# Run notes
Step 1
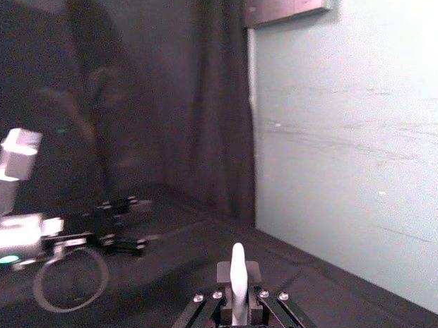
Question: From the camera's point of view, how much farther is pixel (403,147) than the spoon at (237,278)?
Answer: approx. 479 mm

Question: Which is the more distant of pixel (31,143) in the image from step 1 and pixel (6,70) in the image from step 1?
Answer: pixel (6,70) in the image from step 1

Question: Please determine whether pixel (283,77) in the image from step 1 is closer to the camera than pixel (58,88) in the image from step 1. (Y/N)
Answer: N

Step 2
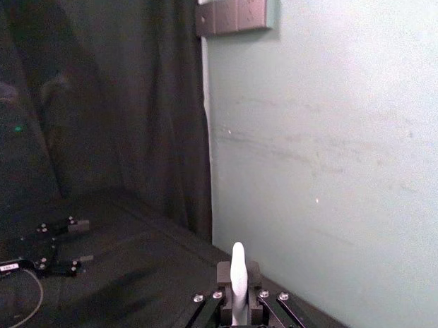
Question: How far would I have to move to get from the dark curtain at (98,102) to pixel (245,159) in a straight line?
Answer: approx. 480 mm

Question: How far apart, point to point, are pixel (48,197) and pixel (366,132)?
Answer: approx. 888 mm

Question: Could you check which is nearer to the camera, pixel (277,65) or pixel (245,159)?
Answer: pixel (277,65)

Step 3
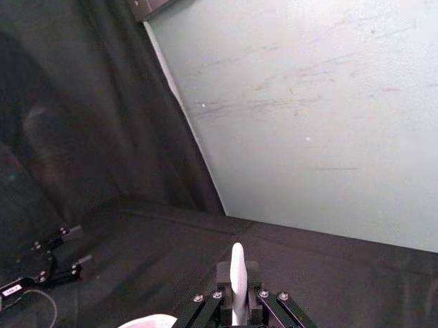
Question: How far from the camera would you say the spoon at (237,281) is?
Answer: approx. 140 mm

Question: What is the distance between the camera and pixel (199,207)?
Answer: approx. 1035 mm

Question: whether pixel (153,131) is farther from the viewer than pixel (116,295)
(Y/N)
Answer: Y

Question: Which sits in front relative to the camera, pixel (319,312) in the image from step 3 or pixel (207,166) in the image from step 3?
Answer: pixel (319,312) in the image from step 3

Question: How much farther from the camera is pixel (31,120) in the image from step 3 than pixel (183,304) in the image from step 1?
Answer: 363 mm

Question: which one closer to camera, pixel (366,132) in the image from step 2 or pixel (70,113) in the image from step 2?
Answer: pixel (366,132) in the image from step 2

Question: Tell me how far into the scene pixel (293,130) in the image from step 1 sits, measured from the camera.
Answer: approx. 830 mm

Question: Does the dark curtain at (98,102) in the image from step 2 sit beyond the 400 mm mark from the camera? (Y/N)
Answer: Y

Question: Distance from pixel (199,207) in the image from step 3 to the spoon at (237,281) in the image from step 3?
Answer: approx. 904 mm

